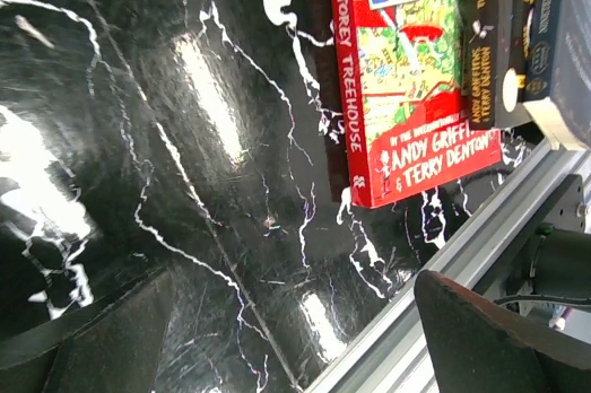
If I push the red book from its right side, will it move away from the centre or toward the centre of the photo? Answer in JSON. Answer: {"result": "toward the centre"}
Viewed in portrait after an anticlockwise quarter-turn, does the red book lie toward the bottom or top? Answer in JSON. Answer: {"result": "top"}
